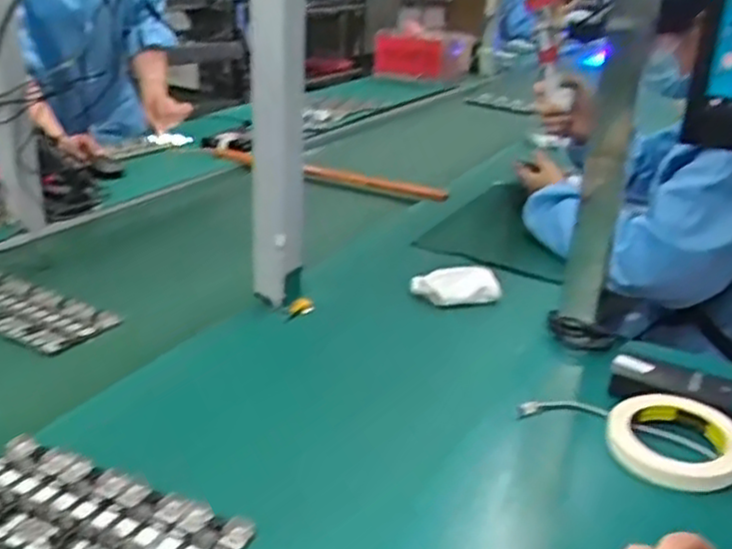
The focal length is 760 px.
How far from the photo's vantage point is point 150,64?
1.668 metres

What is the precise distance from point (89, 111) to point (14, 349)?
1083 millimetres

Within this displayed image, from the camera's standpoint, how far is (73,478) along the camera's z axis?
58.8cm

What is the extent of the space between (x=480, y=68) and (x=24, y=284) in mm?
1850

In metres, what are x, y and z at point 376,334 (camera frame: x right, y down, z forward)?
(0.013, 0.071, 0.891)

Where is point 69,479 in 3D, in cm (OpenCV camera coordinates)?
(-23.2, 16.1, 58.7)

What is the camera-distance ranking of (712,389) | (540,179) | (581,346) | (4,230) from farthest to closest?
(540,179)
(4,230)
(581,346)
(712,389)

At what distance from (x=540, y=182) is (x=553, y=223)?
0.442 feet

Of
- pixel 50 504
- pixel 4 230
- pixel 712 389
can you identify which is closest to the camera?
pixel 50 504

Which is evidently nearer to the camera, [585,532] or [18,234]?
[585,532]

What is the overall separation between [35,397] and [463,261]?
559mm

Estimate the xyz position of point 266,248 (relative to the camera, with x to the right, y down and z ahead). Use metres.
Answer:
(-0.113, -0.030, 0.854)

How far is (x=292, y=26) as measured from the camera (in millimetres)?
766

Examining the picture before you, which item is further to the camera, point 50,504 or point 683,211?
point 683,211

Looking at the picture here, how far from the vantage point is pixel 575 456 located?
68.4 cm

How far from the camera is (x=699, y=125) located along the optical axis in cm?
64.1

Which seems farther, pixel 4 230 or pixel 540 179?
pixel 540 179

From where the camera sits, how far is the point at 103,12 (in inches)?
63.79

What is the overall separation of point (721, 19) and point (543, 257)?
486 millimetres

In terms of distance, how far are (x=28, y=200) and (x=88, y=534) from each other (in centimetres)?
63.4

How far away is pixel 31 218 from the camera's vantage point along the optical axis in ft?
3.424

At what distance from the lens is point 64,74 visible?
5.234 feet

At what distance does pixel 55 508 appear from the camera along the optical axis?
0.552 meters
